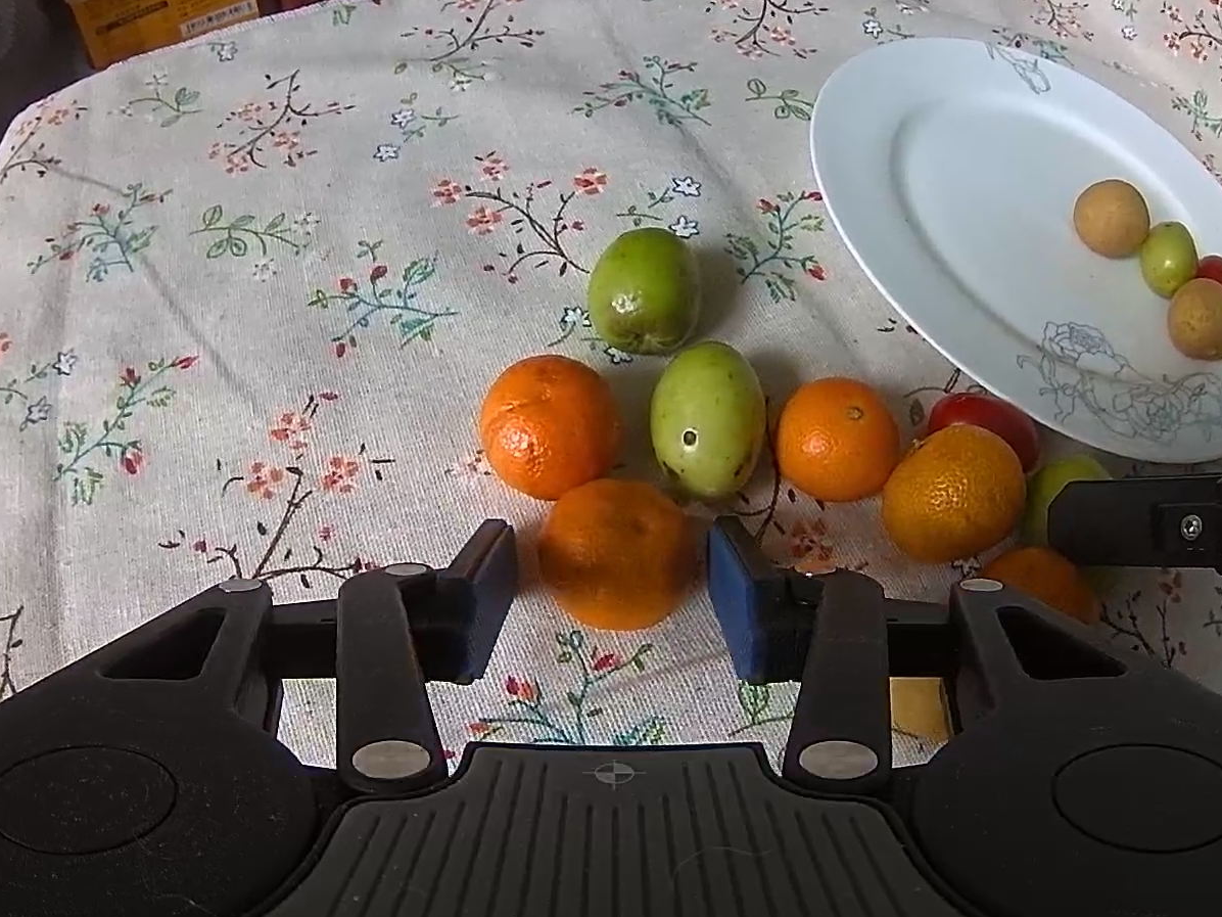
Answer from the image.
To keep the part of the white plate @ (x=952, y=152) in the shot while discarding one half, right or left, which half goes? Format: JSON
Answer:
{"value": "left"}
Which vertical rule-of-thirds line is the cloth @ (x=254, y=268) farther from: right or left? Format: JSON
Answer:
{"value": "right"}
